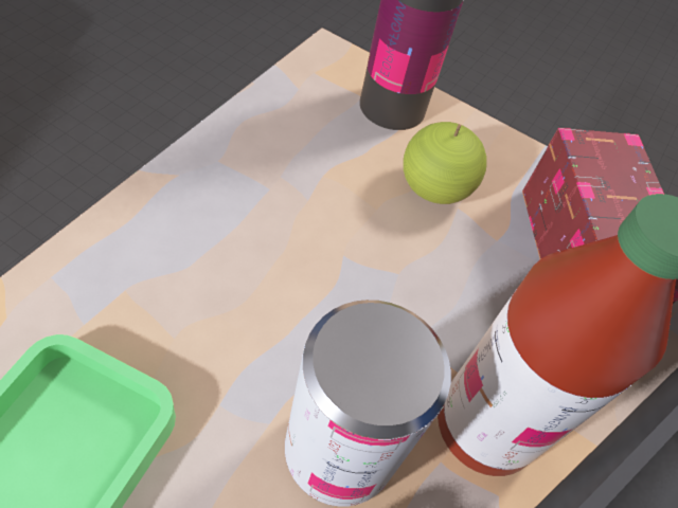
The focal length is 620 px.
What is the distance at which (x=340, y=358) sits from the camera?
265mm

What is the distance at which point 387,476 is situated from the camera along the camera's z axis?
0.313m

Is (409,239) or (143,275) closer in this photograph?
(143,275)

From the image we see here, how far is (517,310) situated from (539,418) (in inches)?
2.32

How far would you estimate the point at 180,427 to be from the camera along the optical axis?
0.360 m

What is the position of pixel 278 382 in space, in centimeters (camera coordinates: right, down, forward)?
(-3.8, 8.0, 38.4)

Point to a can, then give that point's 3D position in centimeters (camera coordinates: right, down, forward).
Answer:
[362, 399], at (1.0, 6.0, 25.5)

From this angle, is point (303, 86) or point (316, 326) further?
point (303, 86)

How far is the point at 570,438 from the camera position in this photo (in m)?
0.390

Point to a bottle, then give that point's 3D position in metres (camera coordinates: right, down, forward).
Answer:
(566, 343), at (0.094, 0.037, 0.254)

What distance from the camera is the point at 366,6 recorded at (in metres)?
2.230

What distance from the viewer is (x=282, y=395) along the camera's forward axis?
1.247ft

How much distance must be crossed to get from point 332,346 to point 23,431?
0.198 m

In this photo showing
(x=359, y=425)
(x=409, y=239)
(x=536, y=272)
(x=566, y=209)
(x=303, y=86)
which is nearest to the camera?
(x=359, y=425)

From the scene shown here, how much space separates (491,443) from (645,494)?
11.7 centimetres

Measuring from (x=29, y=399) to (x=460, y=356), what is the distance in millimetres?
266

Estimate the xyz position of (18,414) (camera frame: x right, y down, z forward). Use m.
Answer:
(-0.181, 0.091, 0.349)

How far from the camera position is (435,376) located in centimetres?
26.6

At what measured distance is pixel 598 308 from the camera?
0.244 m
